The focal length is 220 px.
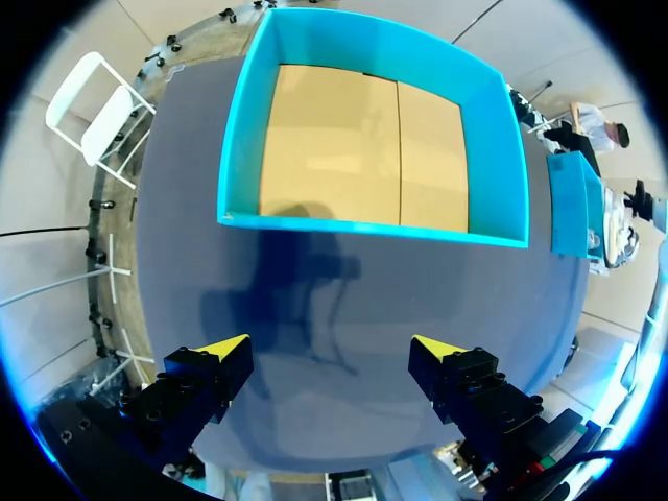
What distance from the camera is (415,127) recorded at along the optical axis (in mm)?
314

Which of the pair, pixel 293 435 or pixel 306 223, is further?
pixel 293 435

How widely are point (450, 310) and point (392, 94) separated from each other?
409 millimetres

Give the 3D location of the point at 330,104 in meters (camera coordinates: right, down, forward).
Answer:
(-0.003, -0.238, 0.290)

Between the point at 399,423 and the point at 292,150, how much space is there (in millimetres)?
593

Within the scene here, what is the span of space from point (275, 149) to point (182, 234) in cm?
19.4

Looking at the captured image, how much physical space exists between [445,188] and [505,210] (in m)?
0.12

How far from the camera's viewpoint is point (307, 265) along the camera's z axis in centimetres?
32.1

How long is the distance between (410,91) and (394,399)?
603 millimetres

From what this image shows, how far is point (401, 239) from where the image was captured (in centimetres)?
33.6

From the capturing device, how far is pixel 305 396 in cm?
34.8

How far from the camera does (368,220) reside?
32.2 centimetres

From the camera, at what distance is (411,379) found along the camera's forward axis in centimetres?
37.5

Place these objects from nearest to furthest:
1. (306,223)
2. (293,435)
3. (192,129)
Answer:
1. (306,223)
2. (192,129)
3. (293,435)

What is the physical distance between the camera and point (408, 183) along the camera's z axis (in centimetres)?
32.4

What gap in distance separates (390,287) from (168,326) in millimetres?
395

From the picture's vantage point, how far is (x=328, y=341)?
1.115ft

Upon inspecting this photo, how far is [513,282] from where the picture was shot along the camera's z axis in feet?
1.28

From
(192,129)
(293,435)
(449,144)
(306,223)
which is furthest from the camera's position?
(293,435)

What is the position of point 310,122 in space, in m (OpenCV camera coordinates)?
(-0.033, -0.202, 0.291)

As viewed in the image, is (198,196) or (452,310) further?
(452,310)

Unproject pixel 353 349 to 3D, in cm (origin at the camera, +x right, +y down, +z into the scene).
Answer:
(3.6, 15.7, 34.8)

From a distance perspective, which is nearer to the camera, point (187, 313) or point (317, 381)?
point (187, 313)
